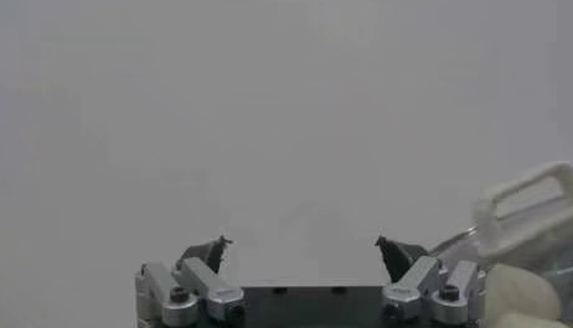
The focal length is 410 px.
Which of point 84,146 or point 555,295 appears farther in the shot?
point 84,146

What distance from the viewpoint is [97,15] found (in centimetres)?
57.5

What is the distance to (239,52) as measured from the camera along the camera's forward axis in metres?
0.61

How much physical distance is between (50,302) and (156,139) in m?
0.27

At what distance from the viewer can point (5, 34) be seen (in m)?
0.55

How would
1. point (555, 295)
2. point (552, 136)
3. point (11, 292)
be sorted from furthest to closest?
point (552, 136), point (11, 292), point (555, 295)

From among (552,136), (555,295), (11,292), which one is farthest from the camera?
(552,136)

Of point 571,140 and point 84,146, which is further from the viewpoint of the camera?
point 571,140

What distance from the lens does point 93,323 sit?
567 mm

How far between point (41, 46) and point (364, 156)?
0.49 metres

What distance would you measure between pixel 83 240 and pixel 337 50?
470mm

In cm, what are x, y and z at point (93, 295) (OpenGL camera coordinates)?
(-27.0, -18.3, -56.9)

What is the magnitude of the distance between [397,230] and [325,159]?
0.15 m

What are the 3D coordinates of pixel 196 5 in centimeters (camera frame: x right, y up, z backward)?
(-13.5, 23.7, -60.0)

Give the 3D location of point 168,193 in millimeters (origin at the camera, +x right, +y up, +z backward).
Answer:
(-171, -42, -586)

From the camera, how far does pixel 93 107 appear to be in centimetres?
57.4

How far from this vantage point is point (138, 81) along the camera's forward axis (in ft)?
1.92

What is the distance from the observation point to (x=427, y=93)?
25.87 inches

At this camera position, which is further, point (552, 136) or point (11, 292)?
point (552, 136)

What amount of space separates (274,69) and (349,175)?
19.6 cm

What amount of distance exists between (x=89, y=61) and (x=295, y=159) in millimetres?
329

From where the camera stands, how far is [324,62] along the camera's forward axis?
633 millimetres

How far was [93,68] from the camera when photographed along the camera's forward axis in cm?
57.4
